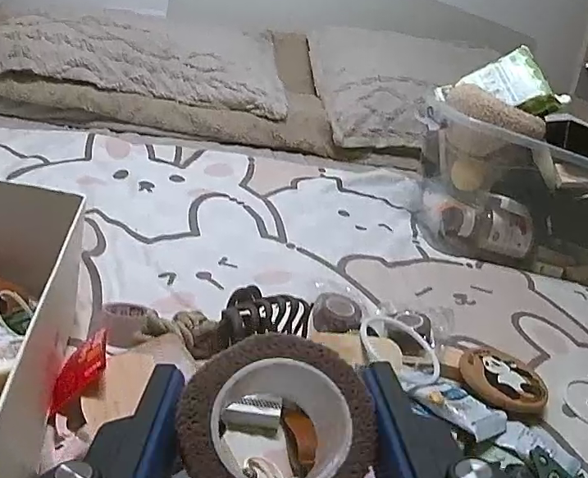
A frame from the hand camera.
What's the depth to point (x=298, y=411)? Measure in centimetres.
36.4
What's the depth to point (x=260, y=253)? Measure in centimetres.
60.0
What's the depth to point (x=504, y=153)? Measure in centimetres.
67.4
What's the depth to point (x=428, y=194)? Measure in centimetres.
78.4
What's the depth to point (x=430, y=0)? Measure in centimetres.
134.7
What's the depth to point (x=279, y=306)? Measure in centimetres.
41.1
